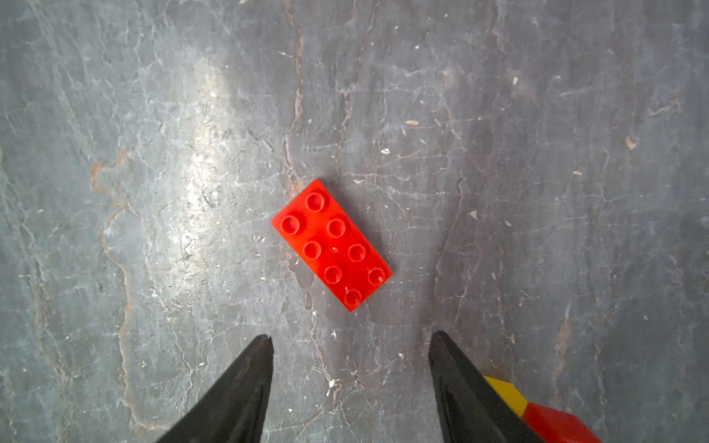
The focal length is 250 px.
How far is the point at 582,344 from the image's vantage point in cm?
17.8

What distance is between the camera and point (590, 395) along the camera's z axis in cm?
18.6

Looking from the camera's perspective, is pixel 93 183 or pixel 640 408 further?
pixel 640 408

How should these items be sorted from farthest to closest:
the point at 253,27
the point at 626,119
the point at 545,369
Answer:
the point at 545,369
the point at 626,119
the point at 253,27

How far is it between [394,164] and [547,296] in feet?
0.449

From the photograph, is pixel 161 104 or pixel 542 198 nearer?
pixel 161 104

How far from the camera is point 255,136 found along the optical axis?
0.134 metres

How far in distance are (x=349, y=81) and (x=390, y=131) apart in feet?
0.109

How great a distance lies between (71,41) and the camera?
0.391ft

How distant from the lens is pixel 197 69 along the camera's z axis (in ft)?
0.416

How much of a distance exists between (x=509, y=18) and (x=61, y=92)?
0.780 ft

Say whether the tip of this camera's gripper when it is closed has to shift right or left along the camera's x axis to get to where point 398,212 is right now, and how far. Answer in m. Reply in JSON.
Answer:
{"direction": "right", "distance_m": 0.029}

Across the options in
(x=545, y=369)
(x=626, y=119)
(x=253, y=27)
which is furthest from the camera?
(x=545, y=369)

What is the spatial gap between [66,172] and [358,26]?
167 millimetres

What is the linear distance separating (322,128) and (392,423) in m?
0.187

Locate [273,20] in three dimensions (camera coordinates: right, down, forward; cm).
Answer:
(-3.9, -9.3, 12.7)

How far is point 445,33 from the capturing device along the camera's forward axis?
0.137 meters

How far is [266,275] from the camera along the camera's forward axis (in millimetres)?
146

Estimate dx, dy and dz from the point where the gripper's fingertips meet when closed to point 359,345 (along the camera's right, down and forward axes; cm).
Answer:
(0.6, 2.8, 6.4)

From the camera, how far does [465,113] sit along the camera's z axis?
0.474ft

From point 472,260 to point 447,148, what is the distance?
6.8 centimetres

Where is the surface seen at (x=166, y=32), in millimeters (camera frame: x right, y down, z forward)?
(-91, -84, 123)

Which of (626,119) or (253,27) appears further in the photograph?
(626,119)

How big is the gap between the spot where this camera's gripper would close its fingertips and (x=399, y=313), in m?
0.072

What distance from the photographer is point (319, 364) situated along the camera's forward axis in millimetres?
158

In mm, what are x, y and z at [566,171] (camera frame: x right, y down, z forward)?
(138, -25, 157)

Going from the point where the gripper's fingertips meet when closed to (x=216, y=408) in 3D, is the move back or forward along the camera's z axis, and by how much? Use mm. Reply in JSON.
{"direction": "back", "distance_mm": 32}
